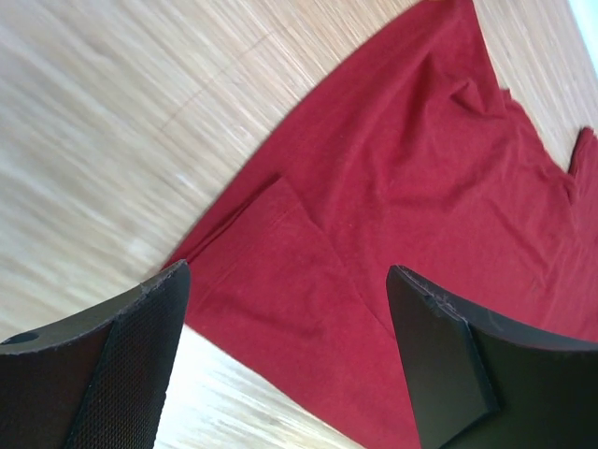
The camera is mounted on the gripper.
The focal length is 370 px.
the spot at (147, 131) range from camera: 8.5 inches.
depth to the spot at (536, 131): 17.2 inches.
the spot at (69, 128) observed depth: 7.6 inches.
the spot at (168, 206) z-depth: 8.8 inches.
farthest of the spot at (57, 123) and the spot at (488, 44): The spot at (488, 44).
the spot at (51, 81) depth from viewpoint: 7.4 inches.
